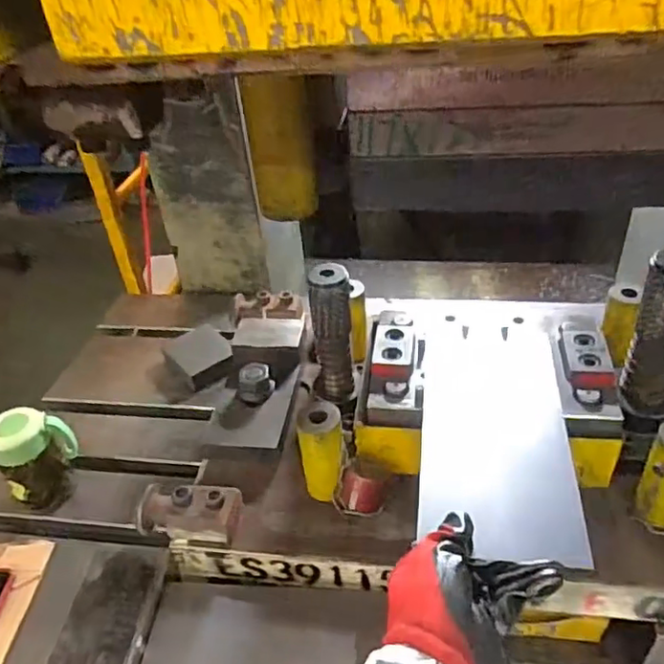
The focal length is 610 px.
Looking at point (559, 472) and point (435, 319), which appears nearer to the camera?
point (559, 472)

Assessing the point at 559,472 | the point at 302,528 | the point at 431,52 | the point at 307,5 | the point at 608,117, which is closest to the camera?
the point at 307,5

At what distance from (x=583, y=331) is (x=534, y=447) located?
16.1 centimetres

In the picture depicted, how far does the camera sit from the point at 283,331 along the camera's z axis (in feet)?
2.426

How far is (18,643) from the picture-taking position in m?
0.641

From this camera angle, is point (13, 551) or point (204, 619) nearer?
point (204, 619)

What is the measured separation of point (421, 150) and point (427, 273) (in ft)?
3.767

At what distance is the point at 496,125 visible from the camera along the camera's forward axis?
380 millimetres

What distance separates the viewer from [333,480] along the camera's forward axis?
1.836 feet

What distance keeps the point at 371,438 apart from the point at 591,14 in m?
0.461

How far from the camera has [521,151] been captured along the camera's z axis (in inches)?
15.50

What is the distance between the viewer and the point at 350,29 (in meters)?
0.151

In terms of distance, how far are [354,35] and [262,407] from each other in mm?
537

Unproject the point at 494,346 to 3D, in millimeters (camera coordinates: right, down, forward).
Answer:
(163, 15, 608)

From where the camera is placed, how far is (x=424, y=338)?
0.625 metres

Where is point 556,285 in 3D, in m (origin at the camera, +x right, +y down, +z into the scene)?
(0.518, -0.107, 1.397)

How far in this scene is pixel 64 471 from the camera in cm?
76.8

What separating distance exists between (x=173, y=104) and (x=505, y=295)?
2.754 ft

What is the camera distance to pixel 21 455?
0.708 m

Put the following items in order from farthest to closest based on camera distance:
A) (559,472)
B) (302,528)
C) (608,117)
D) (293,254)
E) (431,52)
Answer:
(293,254), (302,528), (559,472), (608,117), (431,52)

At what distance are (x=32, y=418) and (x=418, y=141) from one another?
575mm

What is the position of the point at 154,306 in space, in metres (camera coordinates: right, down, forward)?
(-0.329, -0.047, 1.124)

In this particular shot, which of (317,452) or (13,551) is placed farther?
(13,551)
